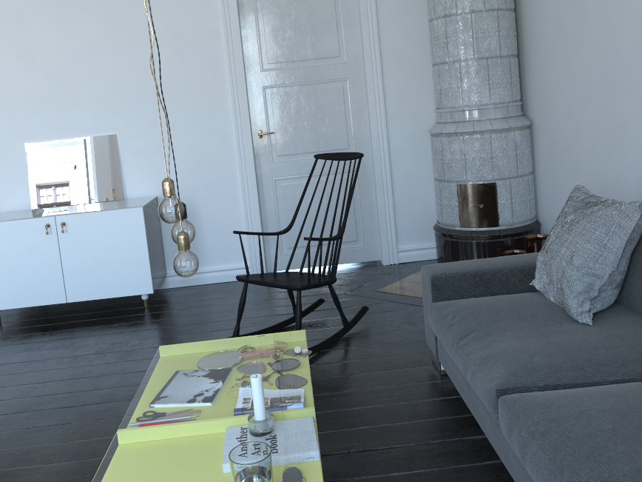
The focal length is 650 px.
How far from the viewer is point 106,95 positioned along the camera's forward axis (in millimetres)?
4828

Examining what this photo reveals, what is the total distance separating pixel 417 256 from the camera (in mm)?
5216

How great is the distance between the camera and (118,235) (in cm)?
449

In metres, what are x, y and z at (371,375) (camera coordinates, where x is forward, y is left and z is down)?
(3.22, -0.24, 0.64)

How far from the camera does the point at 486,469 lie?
2377 millimetres

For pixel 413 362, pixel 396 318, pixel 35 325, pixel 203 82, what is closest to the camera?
pixel 413 362

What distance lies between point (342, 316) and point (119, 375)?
1.24m

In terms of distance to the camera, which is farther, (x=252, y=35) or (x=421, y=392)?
(x=252, y=35)

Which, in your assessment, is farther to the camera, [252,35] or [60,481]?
[252,35]

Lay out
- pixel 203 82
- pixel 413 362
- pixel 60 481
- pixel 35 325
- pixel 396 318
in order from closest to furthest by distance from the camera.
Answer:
pixel 60 481, pixel 413 362, pixel 396 318, pixel 35 325, pixel 203 82

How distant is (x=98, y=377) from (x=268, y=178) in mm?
2126

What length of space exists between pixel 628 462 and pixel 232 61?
3937 millimetres

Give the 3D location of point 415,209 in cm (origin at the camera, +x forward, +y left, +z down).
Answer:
(516, -74, -25)

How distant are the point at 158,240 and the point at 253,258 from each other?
464 cm

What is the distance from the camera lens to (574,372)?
86.3 inches

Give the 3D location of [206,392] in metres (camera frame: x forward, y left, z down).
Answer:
(9.27, 1.58, 2.07)

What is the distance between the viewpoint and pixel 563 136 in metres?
4.10

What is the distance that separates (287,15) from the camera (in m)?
4.84

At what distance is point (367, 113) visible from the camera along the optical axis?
5.03 m

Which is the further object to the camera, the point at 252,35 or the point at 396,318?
the point at 252,35

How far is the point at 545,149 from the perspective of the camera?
440cm

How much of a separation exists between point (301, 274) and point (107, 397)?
1240 mm

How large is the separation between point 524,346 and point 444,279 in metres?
0.70
